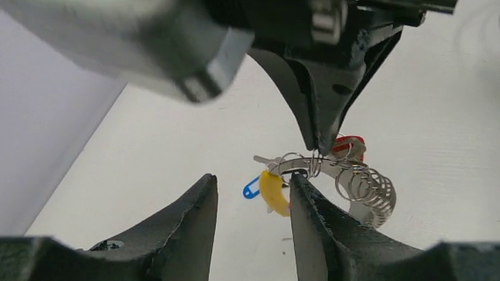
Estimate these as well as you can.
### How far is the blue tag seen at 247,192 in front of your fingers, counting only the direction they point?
It's 0.157 m.

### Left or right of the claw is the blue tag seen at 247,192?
Hmm, left.

